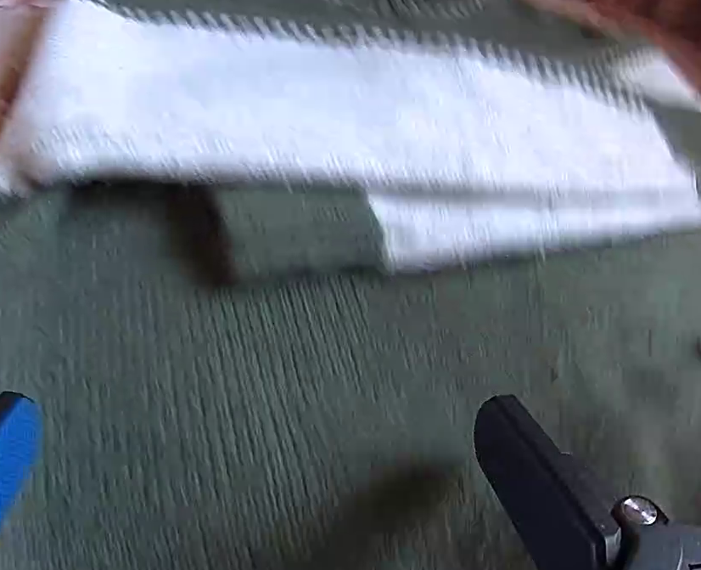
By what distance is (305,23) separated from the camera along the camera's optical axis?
0.830 ft

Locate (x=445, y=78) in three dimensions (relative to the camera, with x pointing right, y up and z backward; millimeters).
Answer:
(48, 95, -231)

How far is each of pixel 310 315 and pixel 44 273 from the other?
0.08 metres

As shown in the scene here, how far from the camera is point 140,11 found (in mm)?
226

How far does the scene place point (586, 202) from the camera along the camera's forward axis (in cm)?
20.4

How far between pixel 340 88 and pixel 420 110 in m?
0.04

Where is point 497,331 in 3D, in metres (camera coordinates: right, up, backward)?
(0.047, -0.015, -0.162)

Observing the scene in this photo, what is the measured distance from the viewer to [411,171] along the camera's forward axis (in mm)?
183

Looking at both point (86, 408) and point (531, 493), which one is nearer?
point (531, 493)

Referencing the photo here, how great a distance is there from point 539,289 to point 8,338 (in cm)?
16.8

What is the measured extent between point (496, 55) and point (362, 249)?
163mm

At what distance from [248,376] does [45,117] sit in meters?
0.12

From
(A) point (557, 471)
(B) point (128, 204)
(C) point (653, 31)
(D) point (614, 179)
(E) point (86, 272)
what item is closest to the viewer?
(A) point (557, 471)

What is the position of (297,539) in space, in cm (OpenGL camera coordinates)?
(-1.0, -6.0, -11.3)

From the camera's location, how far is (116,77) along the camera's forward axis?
0.18 metres

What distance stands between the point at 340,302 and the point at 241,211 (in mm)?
43

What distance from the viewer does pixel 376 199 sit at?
0.18 m

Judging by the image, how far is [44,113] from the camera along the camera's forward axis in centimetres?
15.3

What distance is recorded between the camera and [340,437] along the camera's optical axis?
130 mm

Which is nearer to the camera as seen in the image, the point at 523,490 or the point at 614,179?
the point at 523,490

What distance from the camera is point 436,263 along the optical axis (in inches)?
6.85

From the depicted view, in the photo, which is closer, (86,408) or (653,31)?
(86,408)

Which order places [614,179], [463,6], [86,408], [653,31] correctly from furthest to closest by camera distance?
1. [653,31]
2. [463,6]
3. [614,179]
4. [86,408]
